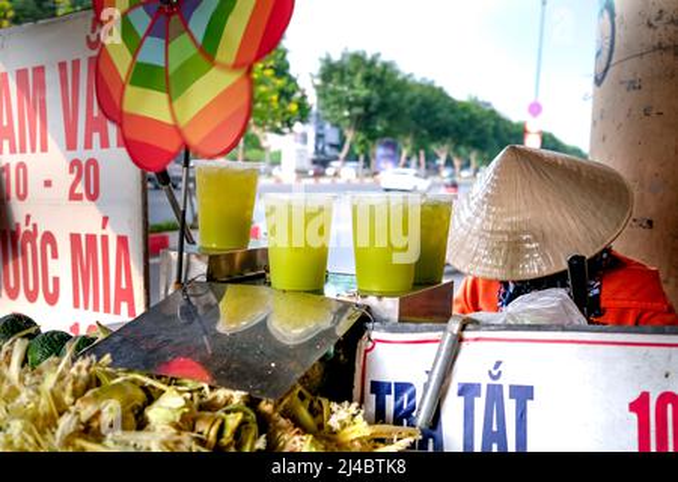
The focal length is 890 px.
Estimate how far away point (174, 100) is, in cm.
147.0
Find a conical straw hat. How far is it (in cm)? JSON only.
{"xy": [537, 214], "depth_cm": 151.4}
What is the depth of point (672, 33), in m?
1.943
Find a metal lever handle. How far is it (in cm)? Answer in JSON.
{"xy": [440, 371], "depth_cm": 109.3}
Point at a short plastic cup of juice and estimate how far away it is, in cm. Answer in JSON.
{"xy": [384, 241], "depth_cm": 119.4}
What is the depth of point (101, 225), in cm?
182.7
